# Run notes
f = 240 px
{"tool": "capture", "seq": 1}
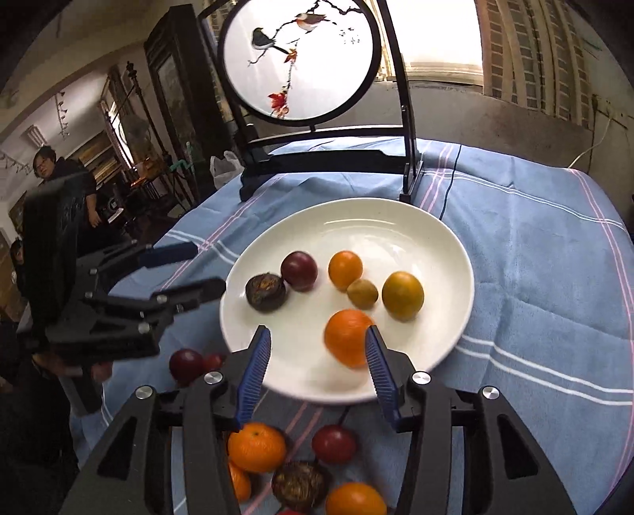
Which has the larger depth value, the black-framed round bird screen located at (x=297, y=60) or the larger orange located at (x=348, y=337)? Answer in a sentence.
Comparing the black-framed round bird screen located at (x=297, y=60) with the larger orange located at (x=348, y=337), the object at greater depth is the black-framed round bird screen.
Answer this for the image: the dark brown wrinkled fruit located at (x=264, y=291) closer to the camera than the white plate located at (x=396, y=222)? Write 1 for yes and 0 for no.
1
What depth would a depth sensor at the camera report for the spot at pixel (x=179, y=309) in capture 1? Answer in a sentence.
The spot at pixel (x=179, y=309) in capture 1 is at a depth of 13.4 centimetres.
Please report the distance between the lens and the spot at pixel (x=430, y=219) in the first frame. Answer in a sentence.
The spot at pixel (x=430, y=219) in the first frame lies at roughly 25.5 centimetres from the camera.
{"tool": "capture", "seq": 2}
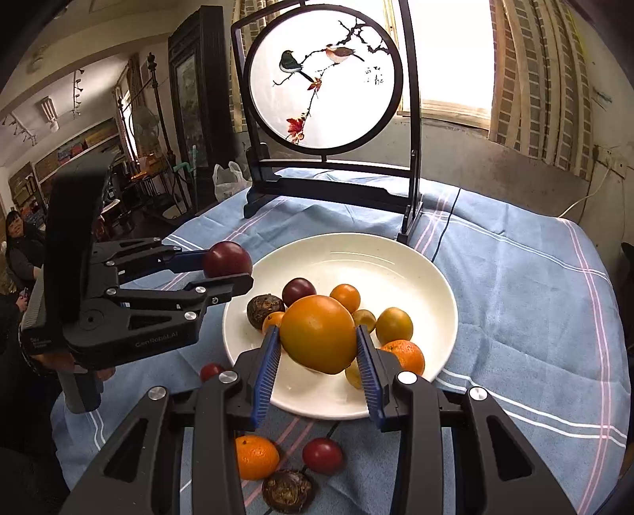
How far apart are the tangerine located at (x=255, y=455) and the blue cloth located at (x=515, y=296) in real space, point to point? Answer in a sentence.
Measured in 3D, the distance from the tangerine located at (x=255, y=455) to the blue cloth located at (x=515, y=296) is 35.6 centimetres.
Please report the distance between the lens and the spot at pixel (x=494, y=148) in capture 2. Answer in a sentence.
The distance between the lens and the spot at pixel (x=494, y=148) in capture 2 is 69.4 centimetres.
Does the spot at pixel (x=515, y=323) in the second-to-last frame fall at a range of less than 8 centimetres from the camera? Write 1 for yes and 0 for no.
0
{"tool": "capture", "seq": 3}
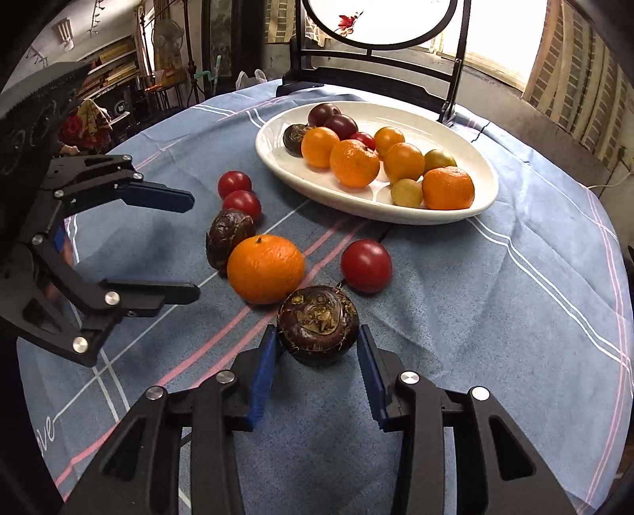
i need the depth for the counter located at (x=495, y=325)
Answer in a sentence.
The counter located at (x=495, y=325) is at a depth of 13.4 centimetres.
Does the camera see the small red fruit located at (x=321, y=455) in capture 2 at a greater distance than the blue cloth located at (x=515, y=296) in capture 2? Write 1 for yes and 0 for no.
0
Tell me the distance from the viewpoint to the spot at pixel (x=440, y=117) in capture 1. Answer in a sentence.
From where the picture was taken, the spot at pixel (x=440, y=117) in capture 1 is about 75.9 centimetres away.
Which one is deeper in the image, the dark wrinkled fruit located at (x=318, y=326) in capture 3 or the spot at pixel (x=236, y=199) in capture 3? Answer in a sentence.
Seen from the camera, of the spot at pixel (x=236, y=199) in capture 3 and the dark wrinkled fruit located at (x=318, y=326) in capture 3 the further one is the spot at pixel (x=236, y=199) in capture 3.
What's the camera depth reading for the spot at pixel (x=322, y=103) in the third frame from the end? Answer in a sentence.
The camera is separated from the spot at pixel (x=322, y=103) in the third frame from the end by 33.7 centimetres.
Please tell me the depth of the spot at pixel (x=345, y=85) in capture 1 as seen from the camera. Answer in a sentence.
The depth of the spot at pixel (x=345, y=85) in capture 1 is 29.8 centimetres.
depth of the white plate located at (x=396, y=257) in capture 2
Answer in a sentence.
The camera is separated from the white plate located at (x=396, y=257) in capture 2 by 31.5 centimetres.
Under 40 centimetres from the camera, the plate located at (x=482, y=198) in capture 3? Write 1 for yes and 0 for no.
1
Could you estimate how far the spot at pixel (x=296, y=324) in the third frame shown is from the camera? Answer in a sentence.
Measured from the camera, the spot at pixel (x=296, y=324) in the third frame shown is 11.3 centimetres away.
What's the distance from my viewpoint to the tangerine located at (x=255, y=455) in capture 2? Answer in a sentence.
By my estimate, the tangerine located at (x=255, y=455) in capture 2 is 14.0 centimetres from the camera.
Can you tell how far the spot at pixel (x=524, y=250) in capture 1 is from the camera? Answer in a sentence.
The spot at pixel (x=524, y=250) in capture 1 sits 22.3 centimetres from the camera.
